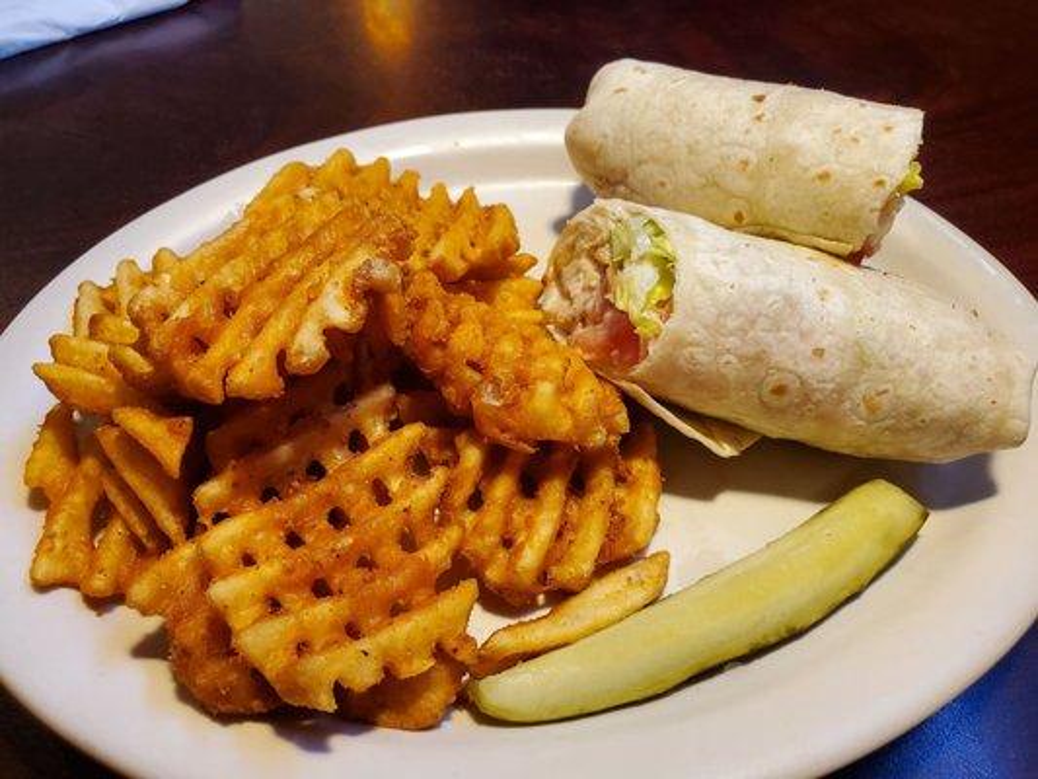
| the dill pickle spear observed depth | 33.8 cm. |
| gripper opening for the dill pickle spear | 1.8 cm. |
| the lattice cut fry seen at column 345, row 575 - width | 4.5 cm. |
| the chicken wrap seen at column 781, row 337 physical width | 5.0 cm. |
